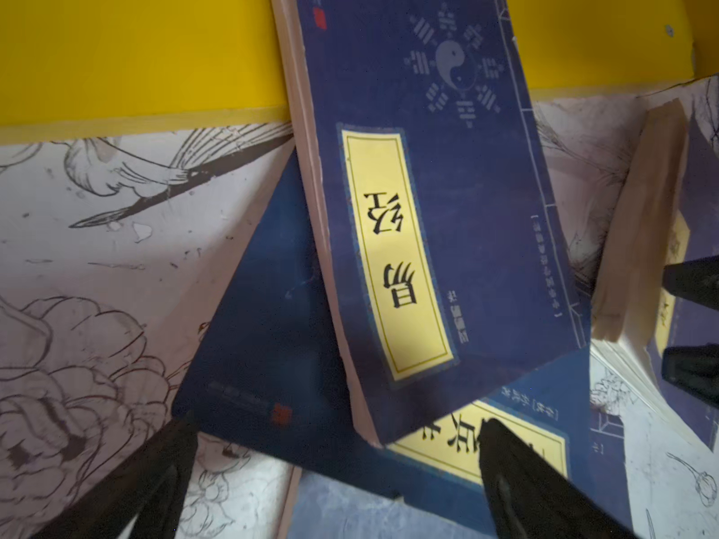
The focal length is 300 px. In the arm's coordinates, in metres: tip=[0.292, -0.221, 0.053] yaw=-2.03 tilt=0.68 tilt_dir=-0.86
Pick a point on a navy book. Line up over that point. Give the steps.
Navy book: at (434, 218)
Where the gripper would land: (324, 417)
Gap right in the image ≈ 0.048 m
Gap up in the image ≈ 0.074 m
Image right, in the arm's axes = (cos(yaw), sin(yaw)) = (cos(-2.03), sin(-2.03)) = (-0.443, -0.896)
Image up, in the arm's axes = (-sin(yaw), cos(yaw)) = (0.896, -0.443)
Move = gap right * image right + gap up * image up = 0.048 * (-0.443, -0.896) + 0.074 * (0.896, -0.443) = (0.045, -0.076) m
Target = tip + move = (0.292, -0.221) + (0.045, -0.076) = (0.337, -0.297) m
Distance to move = sqrt(0.045^2 + (-0.076)^2) = 0.088 m
Already lined up (within 0.02 m)? 0.088 >= 0.02, so no
